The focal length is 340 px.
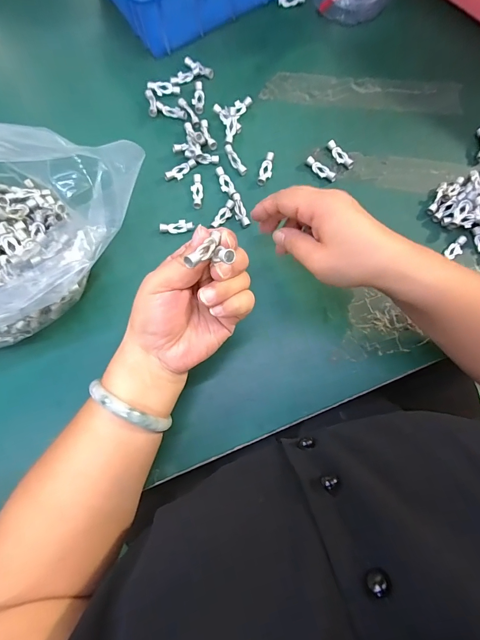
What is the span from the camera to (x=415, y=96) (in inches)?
15.62

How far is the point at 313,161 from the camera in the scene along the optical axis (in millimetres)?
372

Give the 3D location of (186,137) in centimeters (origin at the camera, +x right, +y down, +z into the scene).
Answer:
(-6.0, -20.4, 37.9)

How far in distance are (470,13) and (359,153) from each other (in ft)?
0.748

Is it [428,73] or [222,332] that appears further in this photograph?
[428,73]

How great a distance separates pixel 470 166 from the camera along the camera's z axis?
1.221ft

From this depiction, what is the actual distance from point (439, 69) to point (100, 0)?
428 millimetres

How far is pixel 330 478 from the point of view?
0.188 metres

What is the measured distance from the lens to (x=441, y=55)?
0.409 meters

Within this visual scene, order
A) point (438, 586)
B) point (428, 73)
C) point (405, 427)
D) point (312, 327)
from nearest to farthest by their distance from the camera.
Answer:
point (438, 586) → point (405, 427) → point (312, 327) → point (428, 73)

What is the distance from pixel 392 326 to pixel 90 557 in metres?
0.315

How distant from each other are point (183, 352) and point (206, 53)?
0.380 metres

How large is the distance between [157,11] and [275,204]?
274mm

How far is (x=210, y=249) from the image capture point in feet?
0.730

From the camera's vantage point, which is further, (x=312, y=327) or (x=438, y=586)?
(x=312, y=327)

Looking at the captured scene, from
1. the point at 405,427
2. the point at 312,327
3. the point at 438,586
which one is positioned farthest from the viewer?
the point at 312,327

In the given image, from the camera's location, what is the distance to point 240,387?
321 millimetres

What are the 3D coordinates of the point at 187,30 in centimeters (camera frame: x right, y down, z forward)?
(-6.2, -33.9, 39.7)

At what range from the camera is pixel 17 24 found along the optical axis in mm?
433

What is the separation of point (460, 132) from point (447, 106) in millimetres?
39

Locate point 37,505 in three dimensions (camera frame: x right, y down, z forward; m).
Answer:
(-0.136, 0.124, 0.228)

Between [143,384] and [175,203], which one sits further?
[175,203]

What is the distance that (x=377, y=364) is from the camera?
325 mm
